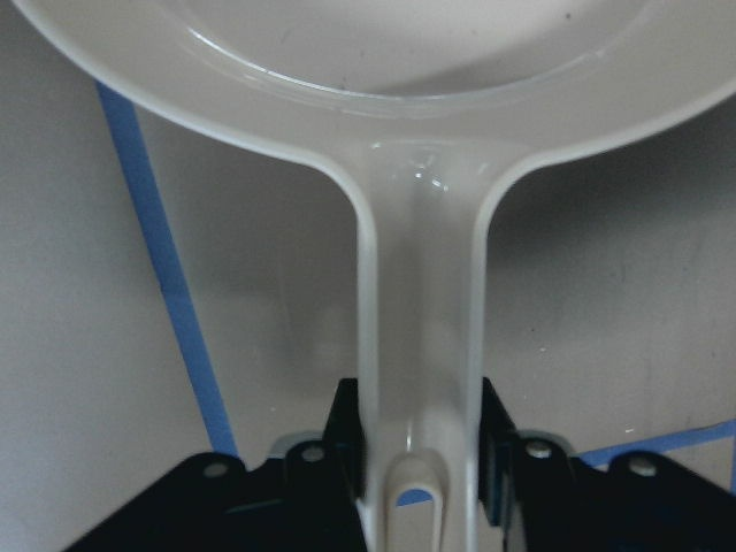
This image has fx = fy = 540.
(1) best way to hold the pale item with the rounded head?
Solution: Grip the narrow handle from both sides
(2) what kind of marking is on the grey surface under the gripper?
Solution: Straight blue lines, like tape
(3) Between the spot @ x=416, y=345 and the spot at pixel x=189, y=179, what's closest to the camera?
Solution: The spot @ x=416, y=345.
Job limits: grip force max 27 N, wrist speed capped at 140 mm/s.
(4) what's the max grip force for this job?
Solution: The maximum grip force is 27 N.
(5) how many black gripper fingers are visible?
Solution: Two
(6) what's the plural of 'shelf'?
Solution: Shelves
